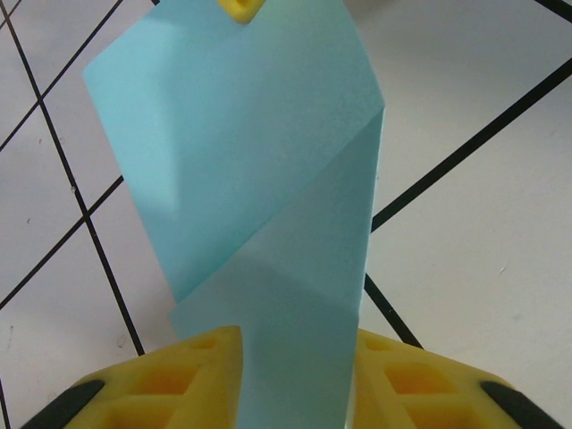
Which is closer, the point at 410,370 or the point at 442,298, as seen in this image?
the point at 410,370

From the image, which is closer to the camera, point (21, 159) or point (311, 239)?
point (311, 239)

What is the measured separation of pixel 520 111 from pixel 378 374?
0.093 meters

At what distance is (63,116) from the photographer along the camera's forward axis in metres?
0.212

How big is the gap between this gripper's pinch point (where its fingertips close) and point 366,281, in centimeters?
3.8

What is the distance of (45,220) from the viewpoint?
0.202m

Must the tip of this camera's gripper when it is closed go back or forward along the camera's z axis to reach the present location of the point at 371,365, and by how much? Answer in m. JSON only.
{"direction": "back", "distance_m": 0.023}

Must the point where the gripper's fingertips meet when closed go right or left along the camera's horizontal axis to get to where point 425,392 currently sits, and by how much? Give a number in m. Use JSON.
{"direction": "right", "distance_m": 0.028}

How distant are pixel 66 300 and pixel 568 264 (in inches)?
8.37

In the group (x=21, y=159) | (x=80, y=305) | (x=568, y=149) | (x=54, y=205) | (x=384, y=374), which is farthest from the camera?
(x=21, y=159)

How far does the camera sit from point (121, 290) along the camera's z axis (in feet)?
0.547

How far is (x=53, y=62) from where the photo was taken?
22.8 cm

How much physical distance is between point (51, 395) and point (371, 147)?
19.4cm

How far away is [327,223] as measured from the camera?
113 millimetres

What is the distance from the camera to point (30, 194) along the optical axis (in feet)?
0.699

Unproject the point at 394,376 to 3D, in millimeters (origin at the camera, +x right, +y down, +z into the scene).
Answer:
(22, 33, 71)

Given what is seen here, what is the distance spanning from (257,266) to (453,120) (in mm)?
82

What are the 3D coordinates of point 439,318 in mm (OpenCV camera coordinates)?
(47, 31, 108)

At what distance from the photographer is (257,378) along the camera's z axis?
0.383 ft

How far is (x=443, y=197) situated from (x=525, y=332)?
4.4 centimetres

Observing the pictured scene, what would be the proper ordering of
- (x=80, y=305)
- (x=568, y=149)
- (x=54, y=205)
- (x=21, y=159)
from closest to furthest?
(x=568, y=149), (x=80, y=305), (x=54, y=205), (x=21, y=159)

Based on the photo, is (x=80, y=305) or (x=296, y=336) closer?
(x=296, y=336)

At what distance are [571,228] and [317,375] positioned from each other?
83mm

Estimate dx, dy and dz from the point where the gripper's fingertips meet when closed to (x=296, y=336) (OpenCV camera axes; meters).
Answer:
(0.002, 0.003, 0.016)

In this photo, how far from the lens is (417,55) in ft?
0.409

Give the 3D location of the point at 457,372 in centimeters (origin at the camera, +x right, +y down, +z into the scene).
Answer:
(3.4, 3.0, 6.8)

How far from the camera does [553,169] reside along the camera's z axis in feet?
0.333
